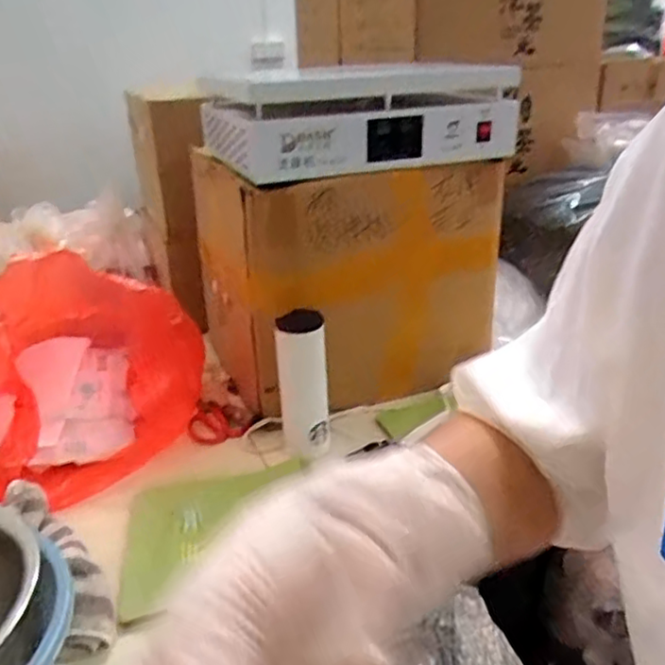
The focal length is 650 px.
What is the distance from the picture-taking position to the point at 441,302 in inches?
42.34

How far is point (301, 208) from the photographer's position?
0.888 meters

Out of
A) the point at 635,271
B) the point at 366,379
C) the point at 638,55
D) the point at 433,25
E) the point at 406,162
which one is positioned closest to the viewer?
the point at 635,271

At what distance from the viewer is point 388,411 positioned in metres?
1.075

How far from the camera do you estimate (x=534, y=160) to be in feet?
5.190

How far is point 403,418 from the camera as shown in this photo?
42.35 inches

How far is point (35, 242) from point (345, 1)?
969 millimetres

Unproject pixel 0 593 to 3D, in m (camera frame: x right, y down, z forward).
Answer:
(-0.331, 0.260, 0.645)

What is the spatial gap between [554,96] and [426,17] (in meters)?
0.379

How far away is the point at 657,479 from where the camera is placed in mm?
227

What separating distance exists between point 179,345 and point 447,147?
0.516 m

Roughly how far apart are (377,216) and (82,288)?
483 millimetres

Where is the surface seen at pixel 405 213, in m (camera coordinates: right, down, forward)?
(0.110, -0.178, 0.971)

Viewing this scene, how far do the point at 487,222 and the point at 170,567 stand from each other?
701 millimetres

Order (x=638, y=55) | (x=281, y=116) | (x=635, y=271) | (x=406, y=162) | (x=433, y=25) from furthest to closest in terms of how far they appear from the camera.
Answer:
(x=638, y=55), (x=433, y=25), (x=406, y=162), (x=281, y=116), (x=635, y=271)

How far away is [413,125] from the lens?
933mm

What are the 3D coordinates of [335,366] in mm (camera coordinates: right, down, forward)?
(5, 55, 1034)

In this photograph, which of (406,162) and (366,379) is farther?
(366,379)

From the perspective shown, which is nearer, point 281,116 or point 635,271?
point 635,271

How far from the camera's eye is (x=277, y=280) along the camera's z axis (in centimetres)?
92.6

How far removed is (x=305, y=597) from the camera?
0.178 meters

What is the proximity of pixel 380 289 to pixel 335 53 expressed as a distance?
3.634 ft

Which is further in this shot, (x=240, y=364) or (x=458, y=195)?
(x=240, y=364)
